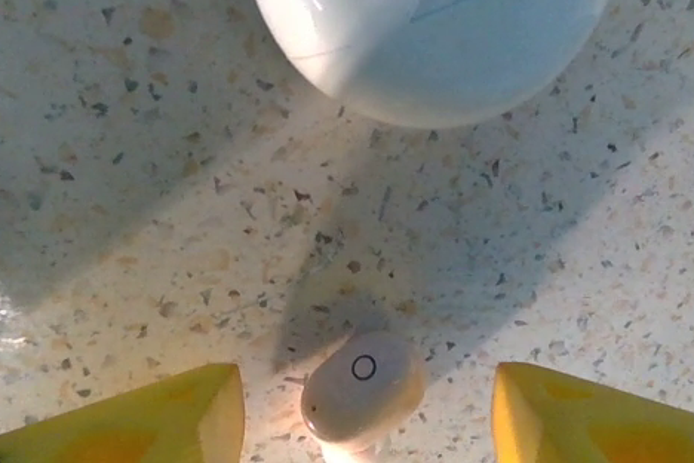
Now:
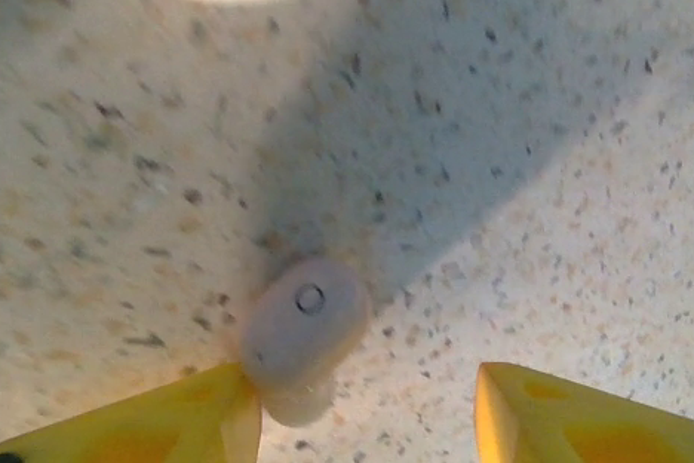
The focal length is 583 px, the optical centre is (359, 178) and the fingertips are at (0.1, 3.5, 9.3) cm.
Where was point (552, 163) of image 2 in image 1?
[658, 259]
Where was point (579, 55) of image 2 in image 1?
[690, 165]
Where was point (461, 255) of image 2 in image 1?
[568, 335]
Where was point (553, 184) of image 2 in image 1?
[659, 278]
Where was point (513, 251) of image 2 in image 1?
[616, 335]
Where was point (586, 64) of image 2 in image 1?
out of view
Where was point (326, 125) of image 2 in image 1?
[466, 216]
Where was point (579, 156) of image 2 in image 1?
[684, 255]
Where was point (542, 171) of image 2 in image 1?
[648, 265]
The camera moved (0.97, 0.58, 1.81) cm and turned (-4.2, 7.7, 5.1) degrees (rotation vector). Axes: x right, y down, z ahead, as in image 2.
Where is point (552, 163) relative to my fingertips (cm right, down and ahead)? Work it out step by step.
Match in image 1: (658, 259)
Lens distortion: small
With the camera's turn undone = (658, 259) rotated by (4.2, -7.7, -5.1) degrees = (567, 191)
Shift in y = 191 - 163 = 28 px
Pixels from centre = 191 - 178 = 13 px
Depth = (focal length · move down - pixels from centre · move ahead) / shift = (583 · 0.58 - 13 · 1.81) / 28 = (338.14 - 23.53) / 28 = 314.61 / 28 = 11.2 cm
Right of the camera = (x - centre x) · depth / focal length = (552 - 359) · 11.2 / 583 = 3.7 cm
Down from the camera = (y - centre y) · depth / focal length = (163 - 178) · 11.2 / 583 = -0.3 cm
From the fingertips = (right, down, depth) - fingertips = (3.7, -0.3, 11.2) - (0.1, 3.5, 9.3) = (3.6, -3.8, 1.9) cm
If I closed now, would that point be between the fingertips? no
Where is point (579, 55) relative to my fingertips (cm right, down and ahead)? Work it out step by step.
Match in image 1: (690, 165)
Lens distortion: small
With the camera's turn undone = (690, 165) rotated by (4.2, -7.7, -5.1) degrees = (591, 100)
Shift in y = 100 - 55 = 45 px
Pixels from centre = 100 - 178 = -78 px
Depth = (focal length · move down - pixels from centre · move ahead) / shift = (583 · 0.58 - (-78) · 1.81) / 45 = (338.14 - (-141.18)) / 45 = 479.32 / 45 = 10.7 cm
Right of the camera = (x - centre x) · depth / focal length = (579 - 359) · 10.7 / 583 = 4.0 cm
Down from the camera = (y - centre y) · depth / focal length = (55 - 178) · 10.7 / 583 = -2.3 cm
From the fingertips = (right, down, depth) - fingertips = (4.0, -2.3, 10.7) - (0.1, 3.5, 9.3) = (3.9, -5.8, 1.4) cm
If I closed now, would that point be between the fingertips? no
